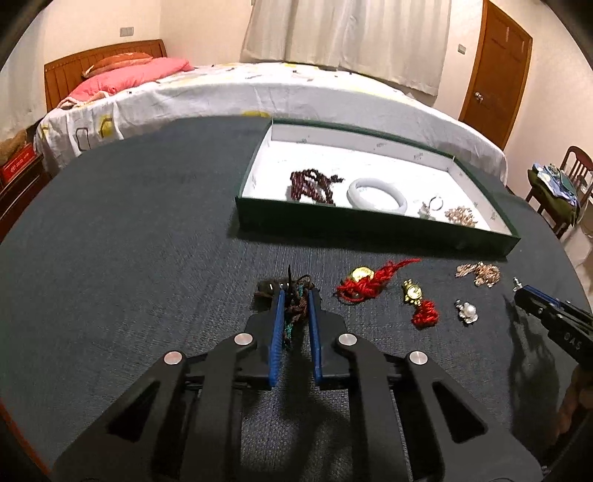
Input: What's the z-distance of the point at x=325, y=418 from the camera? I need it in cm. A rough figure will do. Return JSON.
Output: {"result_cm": 10}
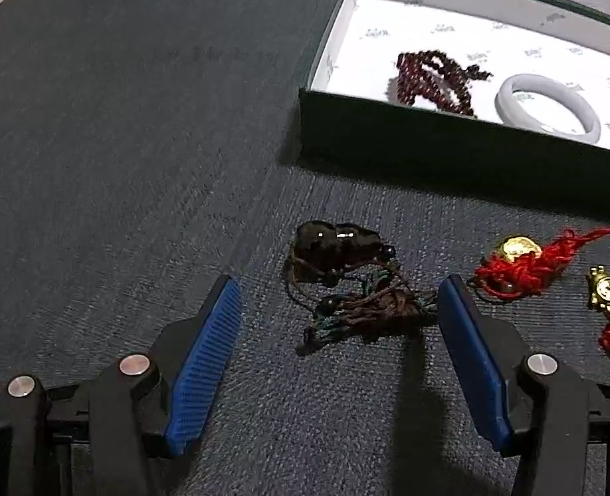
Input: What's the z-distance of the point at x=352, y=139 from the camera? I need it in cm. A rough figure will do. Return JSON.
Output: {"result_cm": 17}
